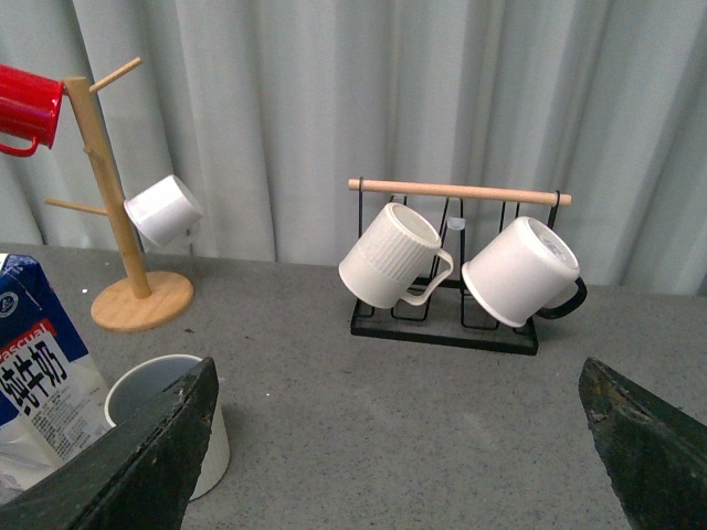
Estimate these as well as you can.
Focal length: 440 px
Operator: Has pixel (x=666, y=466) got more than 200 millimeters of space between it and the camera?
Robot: no
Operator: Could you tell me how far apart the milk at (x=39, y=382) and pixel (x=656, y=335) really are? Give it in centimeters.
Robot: about 65 centimeters
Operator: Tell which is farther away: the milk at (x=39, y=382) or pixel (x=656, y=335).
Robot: pixel (x=656, y=335)
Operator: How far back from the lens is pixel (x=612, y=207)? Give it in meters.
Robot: about 0.60 meters
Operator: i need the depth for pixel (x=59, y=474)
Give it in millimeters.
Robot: about 64 millimeters
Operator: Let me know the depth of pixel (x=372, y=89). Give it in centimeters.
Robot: about 55 centimeters
